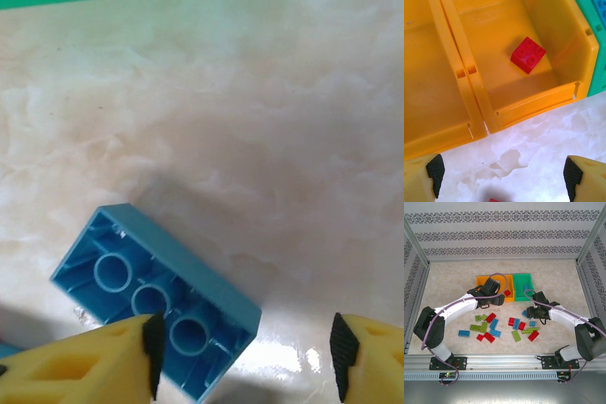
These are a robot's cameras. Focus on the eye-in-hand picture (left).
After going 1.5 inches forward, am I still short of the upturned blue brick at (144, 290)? no
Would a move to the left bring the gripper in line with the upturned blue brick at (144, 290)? yes
